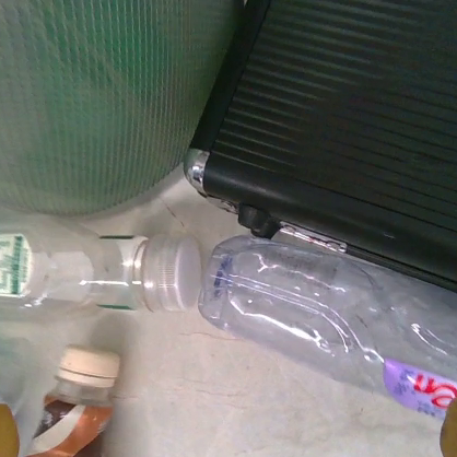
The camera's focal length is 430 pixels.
### To slide the labelled bottle at [21, 267] to the horizontal centre of the photo, which way should it move, right or left?
right

### Which way should the gripper move sideways to bump into the labelled bottle at [21, 267], left or right, from the camera's view?
left

